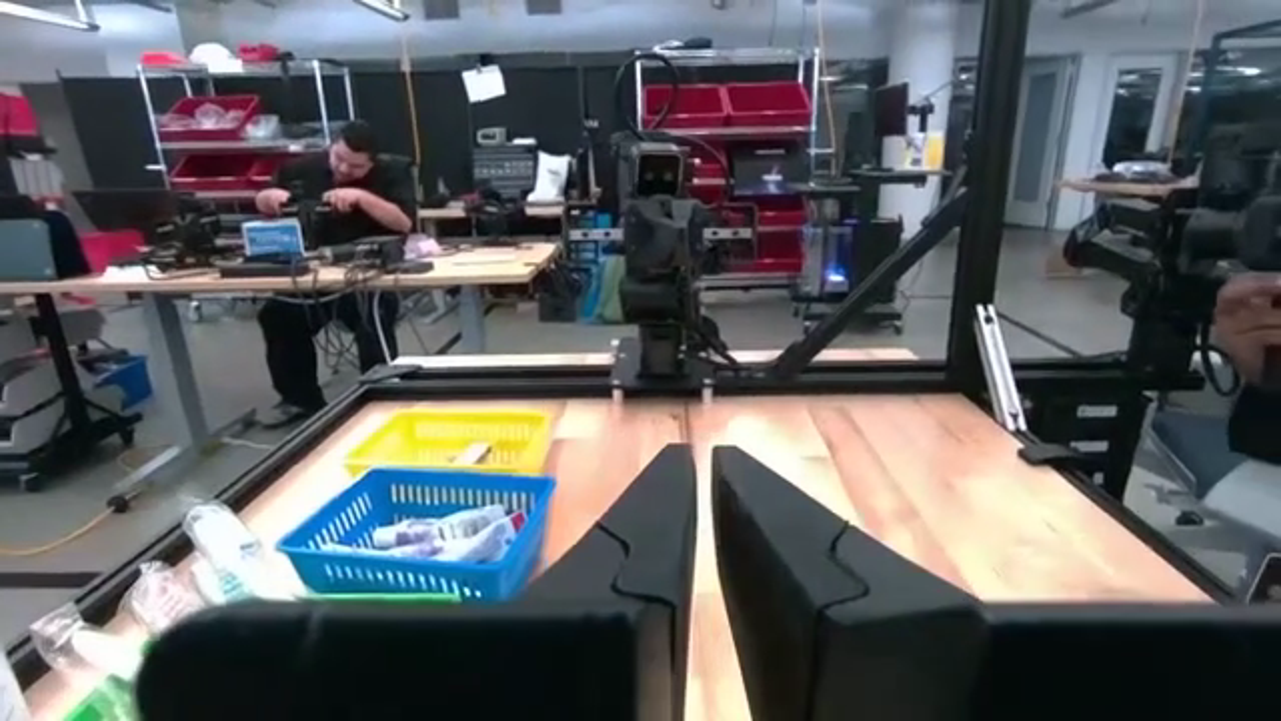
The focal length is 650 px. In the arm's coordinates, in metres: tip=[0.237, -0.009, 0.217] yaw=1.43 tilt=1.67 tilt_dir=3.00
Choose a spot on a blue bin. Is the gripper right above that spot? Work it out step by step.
Blue bin: pixel (397, 493)
Going straight down, the gripper lands: below the image
Error right in the image ~ -0.205 m
Error up in the image ~ 0.360 m
Image right, in the arm's axes = (cos(yaw), sin(yaw)) = (cos(1.43), sin(1.43)) = (0.140, 0.990)
Image up, in the arm's axes = (-sin(yaw), cos(yaw)) = (-0.990, 0.140)
Move = error right * image right + error up * image up = -0.205 * (0.140, 0.990) + 0.360 * (-0.990, 0.140) = (-0.385, -0.153) m
Goal = tip + move = (0.237, -0.009) + (-0.385, -0.153) = (-0.148, -0.162) m
Length of the move = sqrt((-0.385)**2 + (-0.153)**2) = 0.414 m
Lined up (within 0.02 m)? 0.414 >= 0.02, so no
